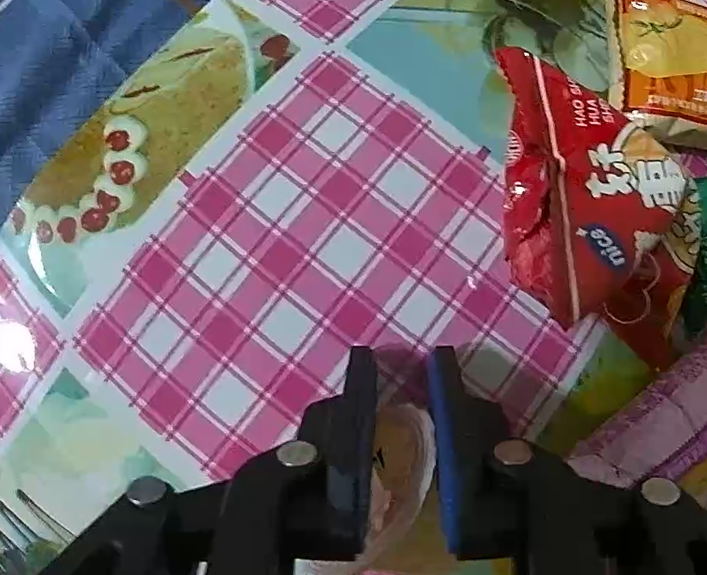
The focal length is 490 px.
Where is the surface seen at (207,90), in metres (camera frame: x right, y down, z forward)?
(-0.048, -0.061, 0.140)

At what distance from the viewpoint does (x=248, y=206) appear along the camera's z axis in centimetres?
13.6

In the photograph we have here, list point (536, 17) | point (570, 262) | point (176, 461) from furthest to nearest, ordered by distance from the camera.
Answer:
1. point (536, 17)
2. point (176, 461)
3. point (570, 262)

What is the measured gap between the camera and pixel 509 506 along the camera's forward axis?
7.2cm

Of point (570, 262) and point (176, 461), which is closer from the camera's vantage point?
point (570, 262)

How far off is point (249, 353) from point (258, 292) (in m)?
0.017

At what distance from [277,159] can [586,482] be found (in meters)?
0.116

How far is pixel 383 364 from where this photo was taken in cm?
13.3

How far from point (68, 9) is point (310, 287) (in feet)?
0.478

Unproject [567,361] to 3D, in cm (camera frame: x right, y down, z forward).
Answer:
(6.4, 2.4, 13.5)

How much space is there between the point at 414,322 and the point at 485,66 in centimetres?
8.9

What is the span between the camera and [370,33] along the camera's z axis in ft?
0.480

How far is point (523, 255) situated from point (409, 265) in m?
0.038

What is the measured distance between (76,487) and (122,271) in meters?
0.069

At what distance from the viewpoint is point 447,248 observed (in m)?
0.138

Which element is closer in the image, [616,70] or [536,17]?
[616,70]

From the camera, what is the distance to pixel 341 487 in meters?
0.076

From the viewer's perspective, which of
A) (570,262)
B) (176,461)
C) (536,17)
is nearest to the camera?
(570,262)

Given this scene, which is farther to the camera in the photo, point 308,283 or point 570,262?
point 308,283

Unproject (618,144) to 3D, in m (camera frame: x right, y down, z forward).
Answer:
(0.063, -0.033, 0.100)

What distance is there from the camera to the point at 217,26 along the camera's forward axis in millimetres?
144

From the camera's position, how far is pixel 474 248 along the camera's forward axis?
0.138m

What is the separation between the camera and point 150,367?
0.423ft
